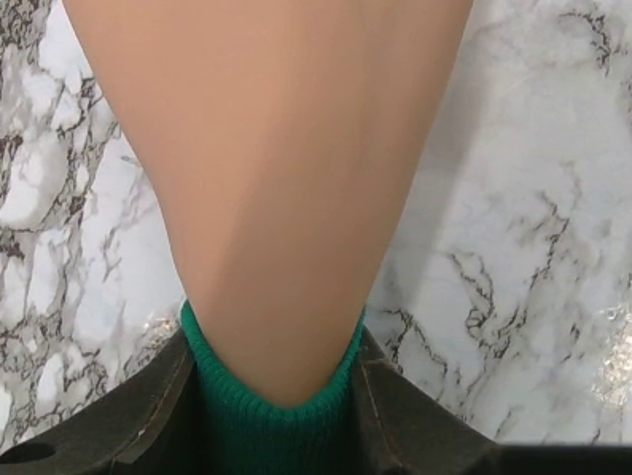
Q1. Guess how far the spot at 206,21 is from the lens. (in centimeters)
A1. 10.8 cm

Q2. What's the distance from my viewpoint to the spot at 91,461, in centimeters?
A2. 7.0 cm

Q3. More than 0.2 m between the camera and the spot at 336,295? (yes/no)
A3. no

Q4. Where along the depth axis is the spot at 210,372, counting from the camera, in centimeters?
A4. 11.4 cm

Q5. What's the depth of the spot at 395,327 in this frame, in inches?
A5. 7.9 in

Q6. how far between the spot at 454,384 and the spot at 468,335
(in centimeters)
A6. 1.7 cm

